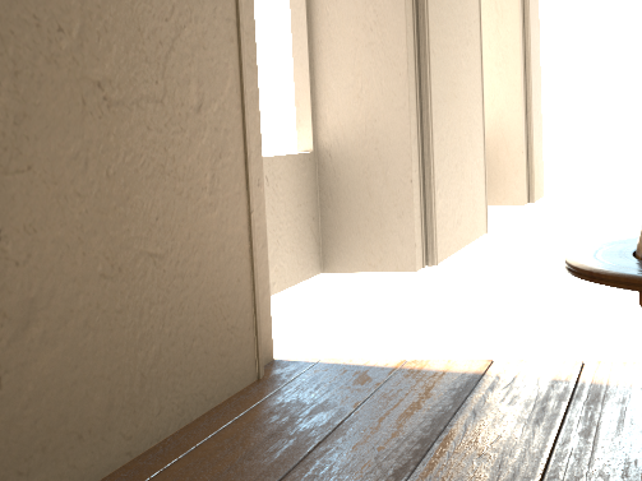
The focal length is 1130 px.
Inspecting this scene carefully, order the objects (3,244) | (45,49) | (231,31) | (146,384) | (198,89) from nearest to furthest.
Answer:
1. (3,244)
2. (45,49)
3. (146,384)
4. (198,89)
5. (231,31)

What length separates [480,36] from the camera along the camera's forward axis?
529 inches

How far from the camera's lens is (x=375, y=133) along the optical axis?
1034 cm

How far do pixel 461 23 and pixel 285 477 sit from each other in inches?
341

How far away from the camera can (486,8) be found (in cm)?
1768

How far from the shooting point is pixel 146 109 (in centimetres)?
499

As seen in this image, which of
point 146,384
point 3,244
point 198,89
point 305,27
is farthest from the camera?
point 305,27

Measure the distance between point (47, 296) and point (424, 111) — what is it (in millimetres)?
6827

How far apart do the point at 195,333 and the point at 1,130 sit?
69.7 inches

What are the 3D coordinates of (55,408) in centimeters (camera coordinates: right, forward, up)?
(-98, 424, -62)

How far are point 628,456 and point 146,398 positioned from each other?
2.05 m

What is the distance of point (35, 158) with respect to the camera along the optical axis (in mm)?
4147

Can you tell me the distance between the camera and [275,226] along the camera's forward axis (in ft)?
31.0

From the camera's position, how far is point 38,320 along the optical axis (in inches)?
163

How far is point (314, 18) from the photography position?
34.1 ft

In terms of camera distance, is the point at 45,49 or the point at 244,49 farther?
the point at 244,49

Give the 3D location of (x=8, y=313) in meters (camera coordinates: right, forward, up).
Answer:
(-1.07, 3.96, -0.25)

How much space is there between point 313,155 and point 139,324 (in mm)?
5719

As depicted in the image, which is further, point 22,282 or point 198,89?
point 198,89

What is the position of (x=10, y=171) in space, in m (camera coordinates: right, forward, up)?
(-1.07, 4.00, 0.24)

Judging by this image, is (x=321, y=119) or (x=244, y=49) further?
(x=321, y=119)

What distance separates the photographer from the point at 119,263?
4.73 m

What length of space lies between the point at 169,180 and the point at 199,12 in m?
0.92
